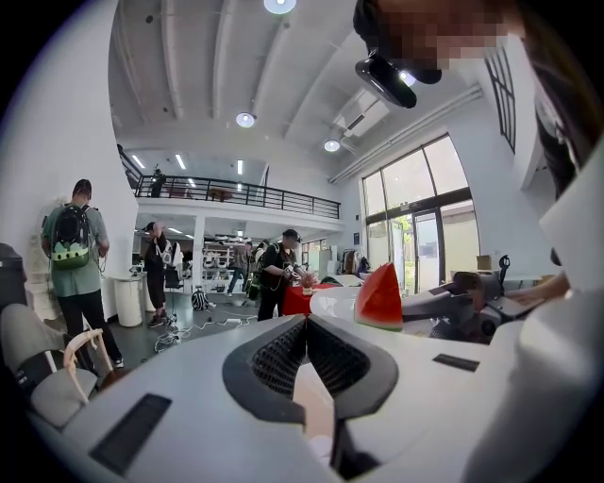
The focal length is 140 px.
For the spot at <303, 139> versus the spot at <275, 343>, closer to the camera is the spot at <275, 343>.
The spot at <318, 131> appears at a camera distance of 4.4 meters.
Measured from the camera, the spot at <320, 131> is 4.4 meters away.
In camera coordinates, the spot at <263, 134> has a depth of 4.6 meters.
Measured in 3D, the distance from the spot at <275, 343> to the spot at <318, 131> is 6.1 meters.
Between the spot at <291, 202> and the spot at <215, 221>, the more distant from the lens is the spot at <291, 202>.
